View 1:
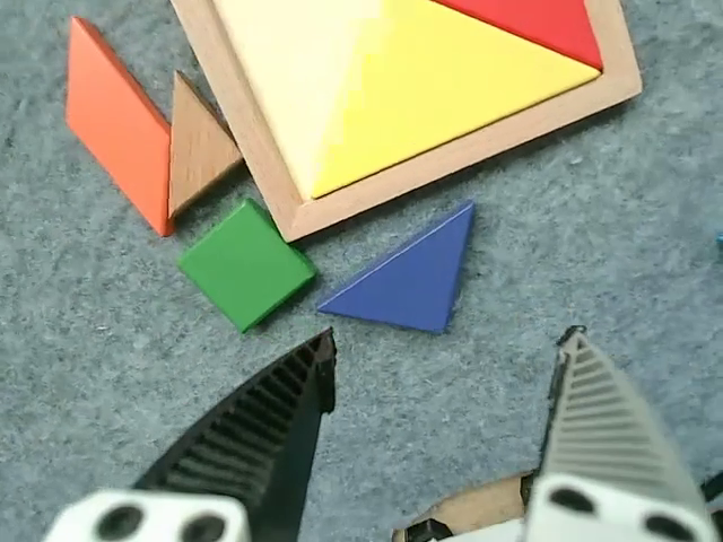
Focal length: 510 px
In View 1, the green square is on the left.
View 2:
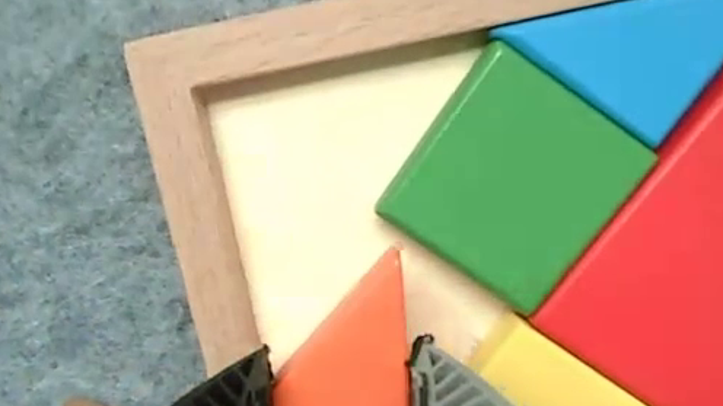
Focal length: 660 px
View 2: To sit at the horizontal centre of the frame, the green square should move left.
